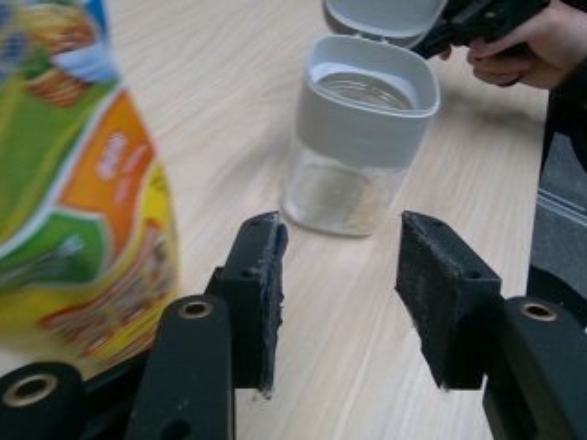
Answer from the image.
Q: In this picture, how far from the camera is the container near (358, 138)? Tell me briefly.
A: Maybe 20.3 cm.
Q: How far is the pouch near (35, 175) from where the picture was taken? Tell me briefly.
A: Looks like 9.6 cm.
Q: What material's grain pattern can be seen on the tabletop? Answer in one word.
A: Wood
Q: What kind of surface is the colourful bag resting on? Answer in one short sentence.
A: It is resting on a light-coloured table with a wood-grain look.
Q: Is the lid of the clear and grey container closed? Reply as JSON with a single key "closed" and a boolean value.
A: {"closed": false}
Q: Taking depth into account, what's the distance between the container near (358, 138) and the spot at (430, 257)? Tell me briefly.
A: 12.7 cm
